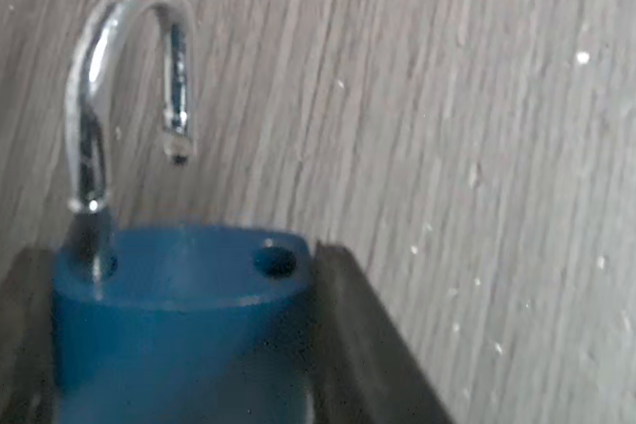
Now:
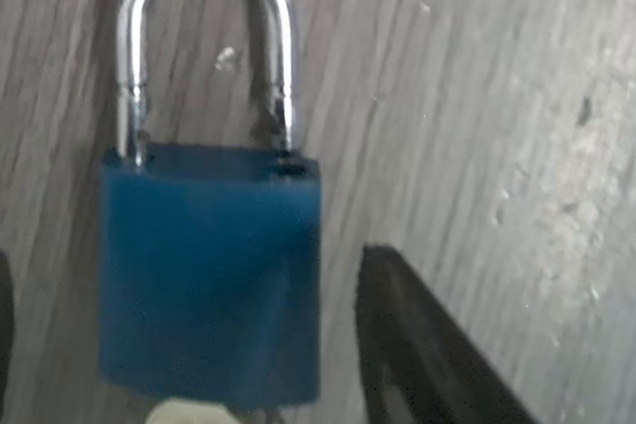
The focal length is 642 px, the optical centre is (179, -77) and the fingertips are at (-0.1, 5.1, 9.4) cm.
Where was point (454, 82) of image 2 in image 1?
[365, 147]
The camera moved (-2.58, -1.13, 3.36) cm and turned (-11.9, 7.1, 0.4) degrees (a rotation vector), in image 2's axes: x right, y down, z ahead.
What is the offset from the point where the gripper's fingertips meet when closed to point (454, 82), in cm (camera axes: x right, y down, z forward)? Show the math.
Same point in image 1: (365, 147)
Lens distortion: small
Corrected for the turn = (365, 147) rotated by (11.9, -7.1, -0.4) degrees = (275, 1)
Shift in x = 275 - 454 = -179 px
Pixels from centre = 275 - 179 = 96 px
Depth = (focal length · move right - pixels from centre · move ahead) / shift = (642 · (-2.58) - 96 · 3.36) / (-179) = (-1656.36 - 322.56) / (-179) = -1978.92 / (-179) = 11.1 cm
Right of the camera ≈ 4.7 cm
Down from the camera ≈ 2.6 cm
Offset = (right, down, depth) - fingertips = (4.7, 2.6, 11.1) - (-0.1, 5.1, 9.4) = (4.8, -2.5, 1.7) cm
If I closed now, would that point be between the fingertips? no
